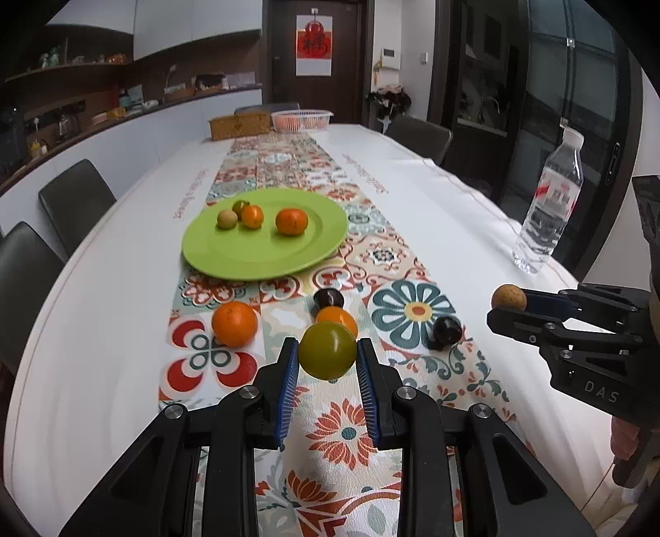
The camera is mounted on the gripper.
**If the gripper traveled in a straight line from the camera to each object, which trip would be shorter, the orange-yellow fruit at (x=234, y=323) or the green fruit at (x=328, y=347)?**
The green fruit

**Which border of the frame, right or left, lies nearest the wicker box at (x=225, y=127)?**
Left

